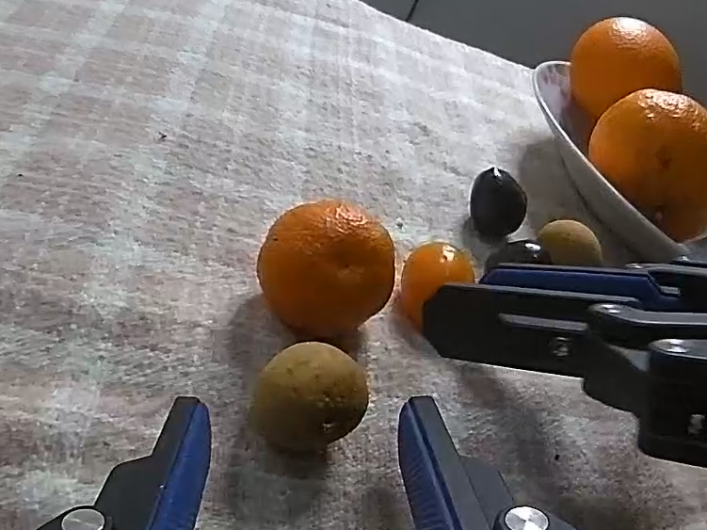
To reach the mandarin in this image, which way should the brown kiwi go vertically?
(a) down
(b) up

b

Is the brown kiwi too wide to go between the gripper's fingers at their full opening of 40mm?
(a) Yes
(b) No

b

